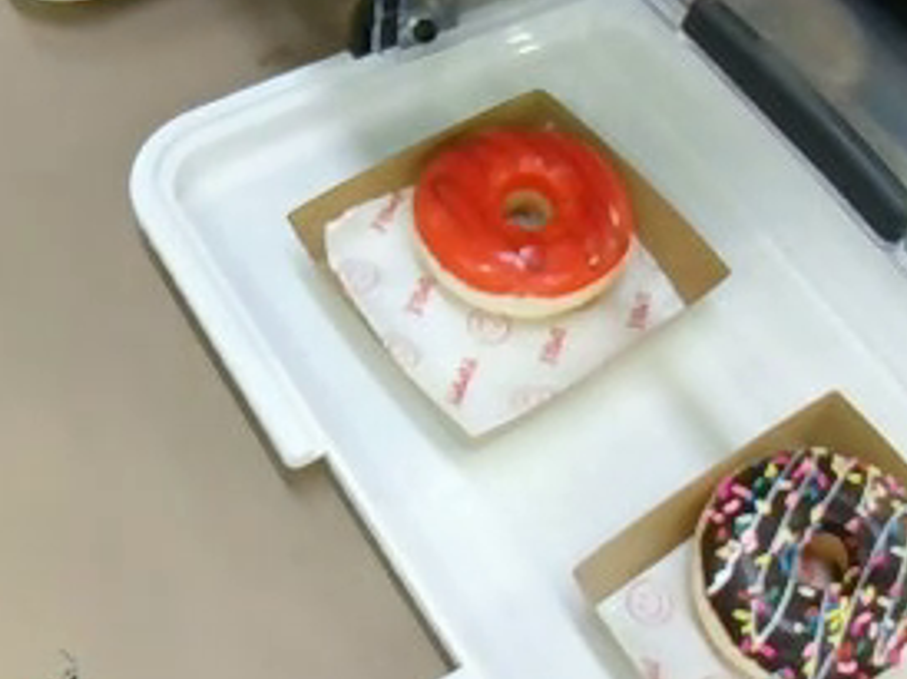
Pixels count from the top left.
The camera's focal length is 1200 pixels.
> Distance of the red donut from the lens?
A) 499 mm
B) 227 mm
A
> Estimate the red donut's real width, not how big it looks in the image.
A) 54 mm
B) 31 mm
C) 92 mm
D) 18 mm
C
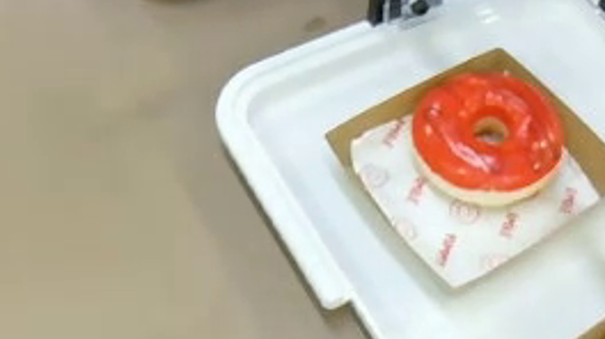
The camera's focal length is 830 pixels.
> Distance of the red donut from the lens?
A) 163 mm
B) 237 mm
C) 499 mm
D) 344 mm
C
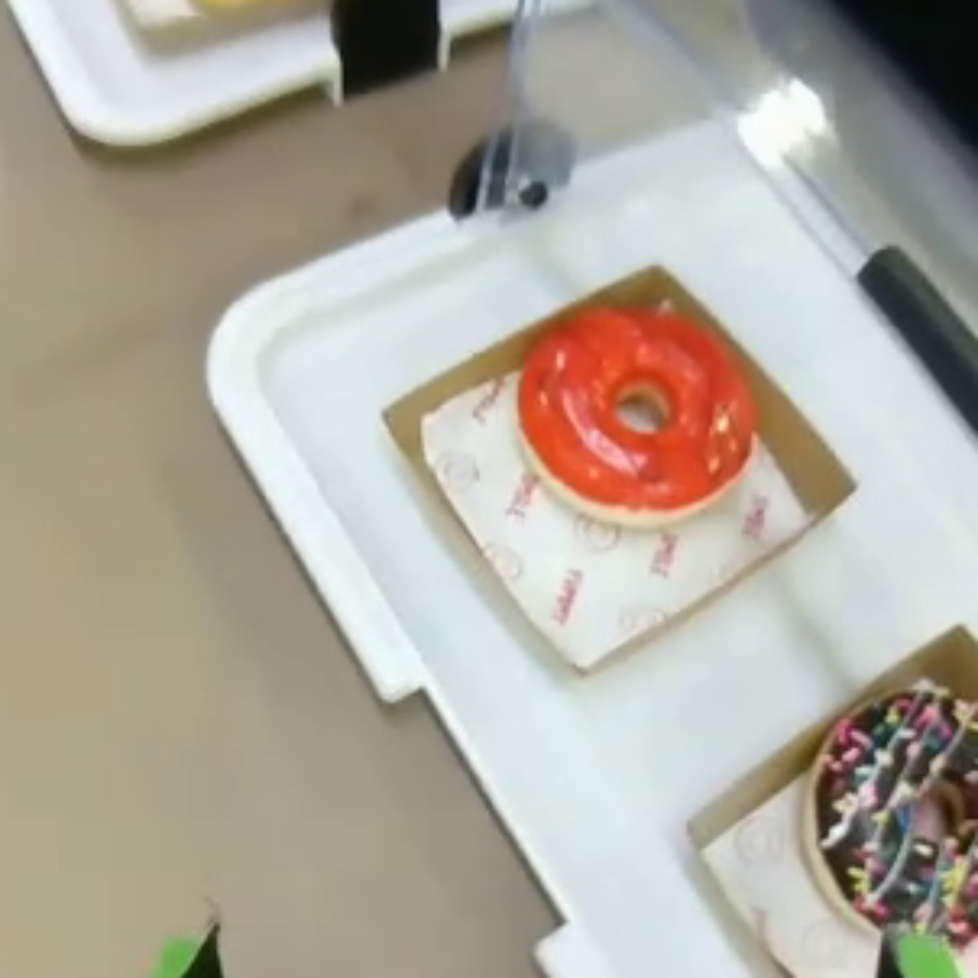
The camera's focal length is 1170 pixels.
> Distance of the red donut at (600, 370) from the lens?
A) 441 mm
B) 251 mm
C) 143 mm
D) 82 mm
A
